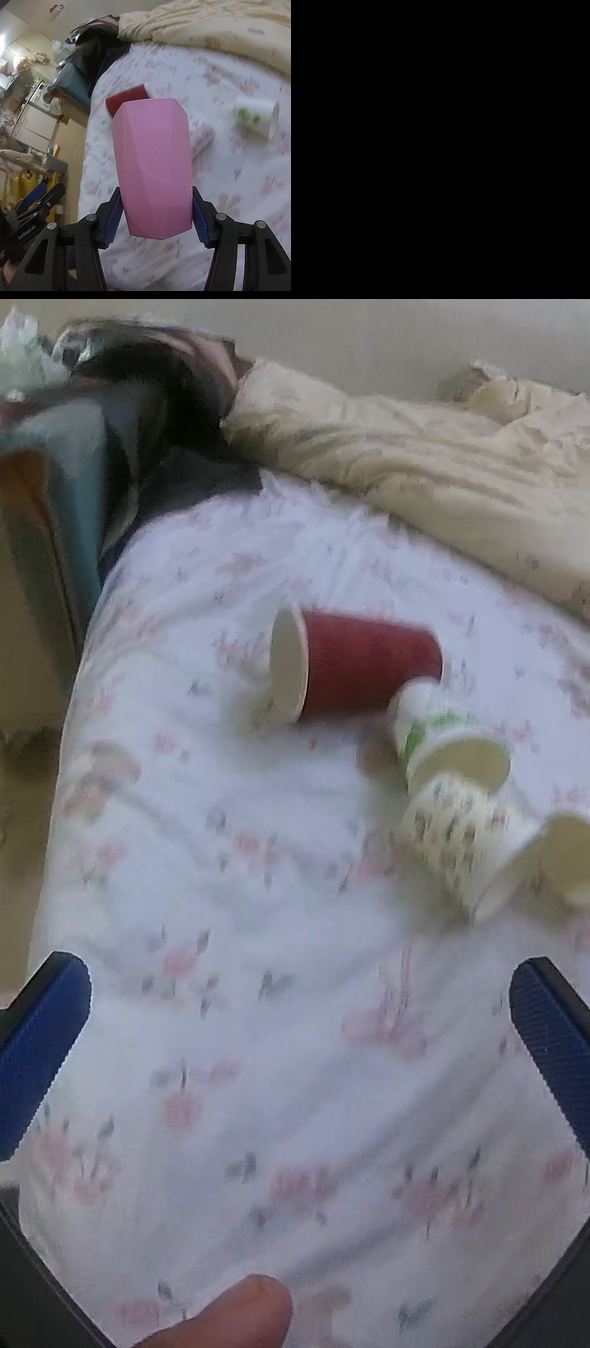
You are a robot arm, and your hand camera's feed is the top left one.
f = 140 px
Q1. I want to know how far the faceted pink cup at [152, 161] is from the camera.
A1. That's 8.3cm.

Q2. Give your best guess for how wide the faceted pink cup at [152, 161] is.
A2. About 4.9cm.

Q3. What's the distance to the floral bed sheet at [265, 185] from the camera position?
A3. It's about 18.3cm away.

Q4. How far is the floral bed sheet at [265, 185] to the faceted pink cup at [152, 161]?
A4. 21.8cm or so.

